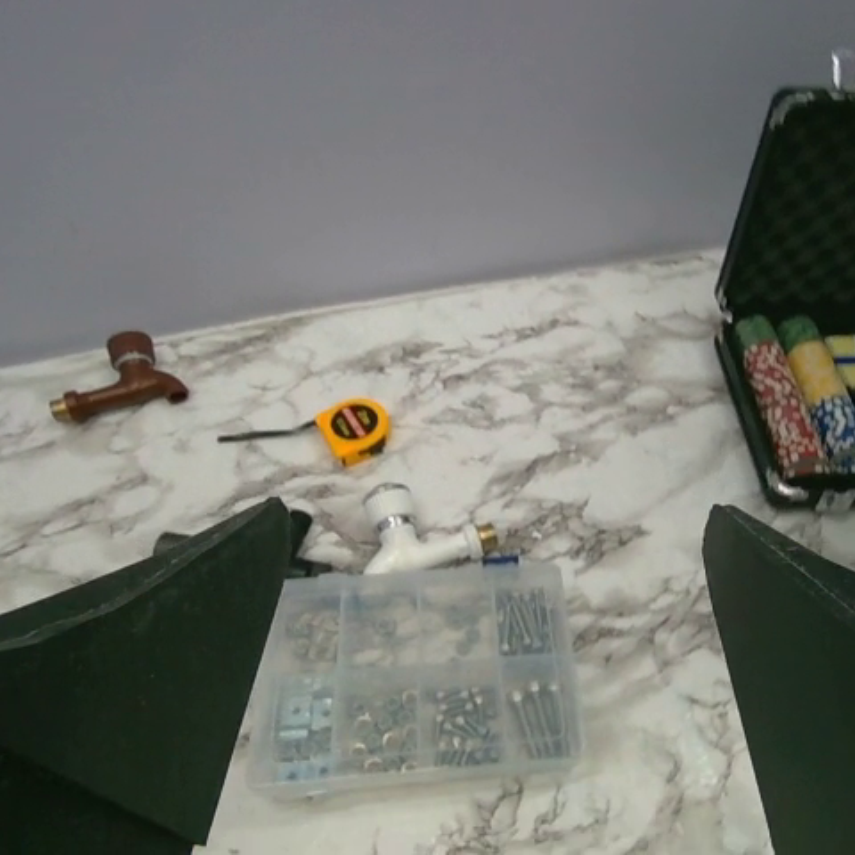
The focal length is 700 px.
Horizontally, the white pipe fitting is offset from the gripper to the left.
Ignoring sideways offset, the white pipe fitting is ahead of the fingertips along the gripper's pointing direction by 22cm.
